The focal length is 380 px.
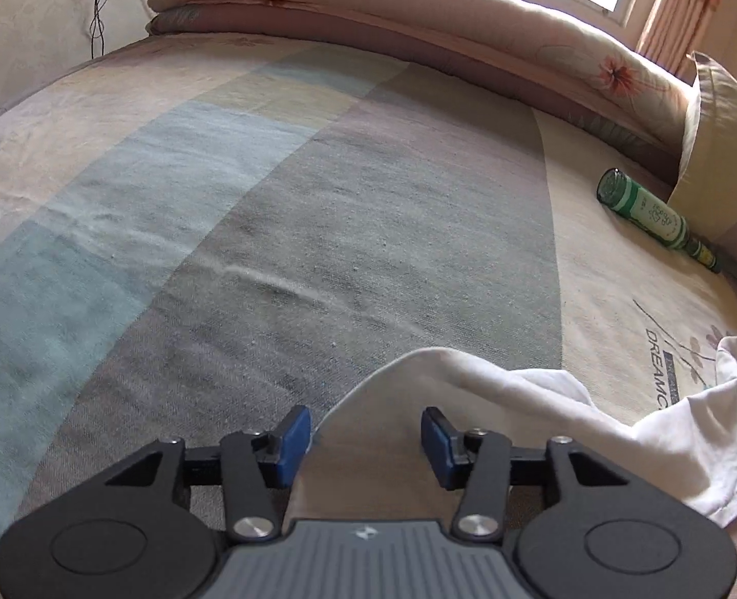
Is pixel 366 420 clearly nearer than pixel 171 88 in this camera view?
Yes

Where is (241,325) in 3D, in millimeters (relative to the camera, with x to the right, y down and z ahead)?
(-67, 13, 193)

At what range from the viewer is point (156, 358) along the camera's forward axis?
170mm

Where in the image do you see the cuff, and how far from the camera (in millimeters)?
(498,383), 142 millimeters

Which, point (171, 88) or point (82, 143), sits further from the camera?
point (171, 88)

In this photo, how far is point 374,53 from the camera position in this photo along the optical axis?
2.065 feet

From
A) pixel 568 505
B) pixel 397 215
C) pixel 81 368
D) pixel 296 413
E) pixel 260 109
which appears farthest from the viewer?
pixel 260 109

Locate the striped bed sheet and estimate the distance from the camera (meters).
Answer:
(267,235), 0.240 meters

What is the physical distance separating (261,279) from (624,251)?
0.35m

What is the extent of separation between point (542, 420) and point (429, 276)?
12.4 centimetres

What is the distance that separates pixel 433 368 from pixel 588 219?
1.034ft

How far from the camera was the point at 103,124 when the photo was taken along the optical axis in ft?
1.07

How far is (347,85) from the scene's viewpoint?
464 mm

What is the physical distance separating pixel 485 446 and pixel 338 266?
159 millimetres

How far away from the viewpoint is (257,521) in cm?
5.7

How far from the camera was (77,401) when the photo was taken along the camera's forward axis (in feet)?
0.47

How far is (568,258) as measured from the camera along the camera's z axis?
29.3 centimetres

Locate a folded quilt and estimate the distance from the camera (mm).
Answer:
(423,21), 555 mm

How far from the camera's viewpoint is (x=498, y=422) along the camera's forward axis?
0.14m

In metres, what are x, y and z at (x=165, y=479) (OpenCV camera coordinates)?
(-0.044, 0.038, 0.067)
